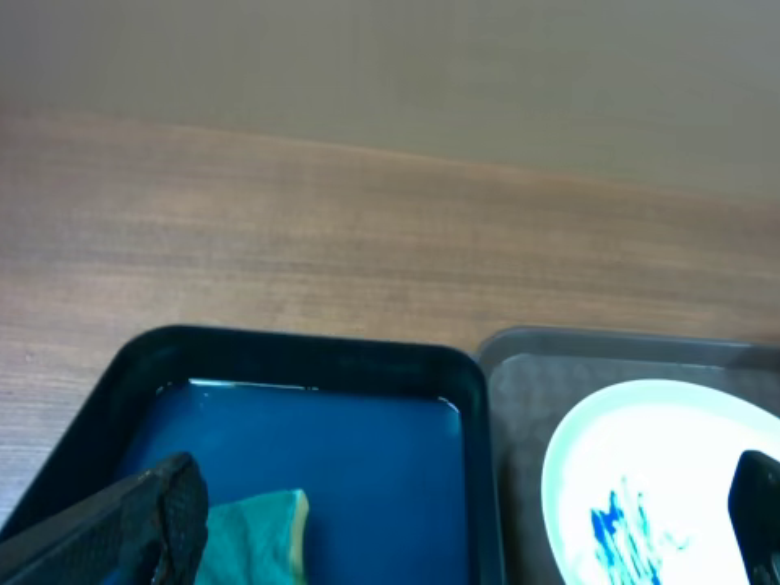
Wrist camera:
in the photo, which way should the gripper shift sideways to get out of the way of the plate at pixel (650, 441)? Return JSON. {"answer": "left"}
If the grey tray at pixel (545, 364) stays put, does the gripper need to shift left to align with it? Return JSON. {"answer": false}
